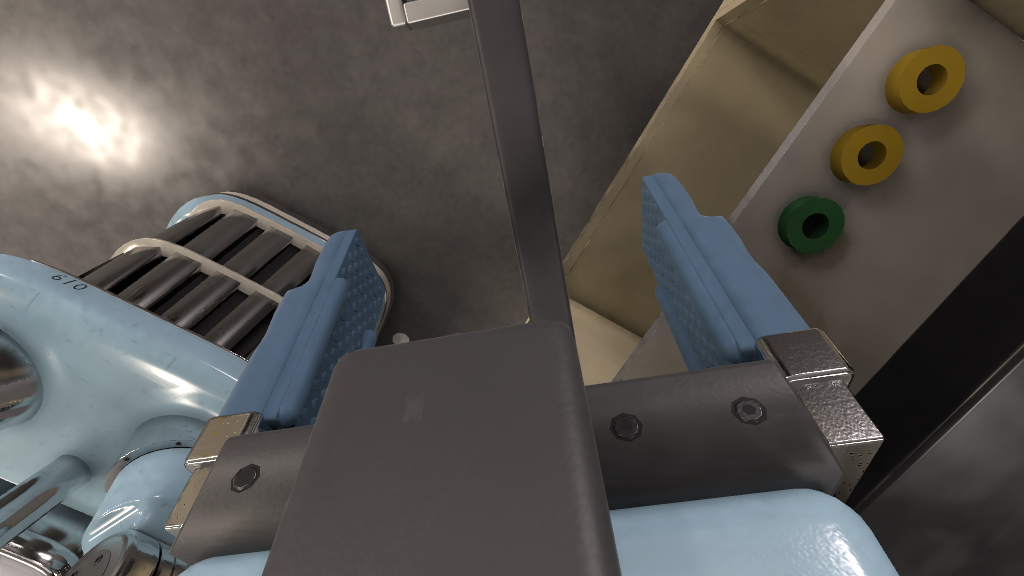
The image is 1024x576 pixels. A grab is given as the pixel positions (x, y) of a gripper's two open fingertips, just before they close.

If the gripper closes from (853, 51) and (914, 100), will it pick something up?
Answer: No

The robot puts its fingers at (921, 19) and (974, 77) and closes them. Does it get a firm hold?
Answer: No

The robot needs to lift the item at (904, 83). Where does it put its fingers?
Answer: [[913, 123], [924, 35]]

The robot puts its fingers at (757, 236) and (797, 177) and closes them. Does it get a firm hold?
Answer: No

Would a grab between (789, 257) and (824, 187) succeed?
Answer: Yes

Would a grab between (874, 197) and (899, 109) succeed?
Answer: No

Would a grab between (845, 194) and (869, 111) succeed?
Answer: Yes

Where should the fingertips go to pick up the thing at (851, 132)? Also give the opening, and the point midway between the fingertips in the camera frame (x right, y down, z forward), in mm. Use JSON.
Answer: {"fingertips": [[850, 192], [871, 114]], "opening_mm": 79, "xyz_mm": [365, -140, 472]}

